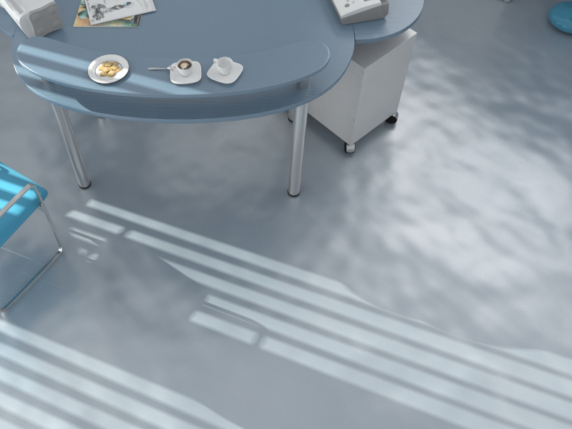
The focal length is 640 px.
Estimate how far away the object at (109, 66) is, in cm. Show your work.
Endpoints: (87, 69), (128, 69)
Real size ~ 15.8 cm
Apparent size = 128 - 87 = 41 px
Depth = focal length * real size / apparent size = 640 * 15.8 / 41 = 246.6 cm
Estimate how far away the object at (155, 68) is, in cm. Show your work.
Endpoints: (149, 70), (175, 66)
Real size ~ 10.3 cm
Apparent size = sqrt((175 - 149)**2 + (70 - 66)**2) = 26 px
Depth = focal length * real size / apparent size = 640 * 10.3 / 26 = 253.5 cm
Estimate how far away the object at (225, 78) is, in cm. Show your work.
Endpoints: (207, 72), (241, 72)
Real size ~ 13.2 cm
Apparent size = 241 - 207 = 34 px
Depth = focal length * real size / apparent size = 640 * 13.2 / 34 = 248.5 cm
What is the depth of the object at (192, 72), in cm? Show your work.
Endpoints: (169, 71), (201, 71)
Real size ~ 12.1 cm
Apparent size = 201 - 169 = 32 px
Depth = focal length * real size / apparent size = 640 * 12.1 / 32 = 242.0 cm
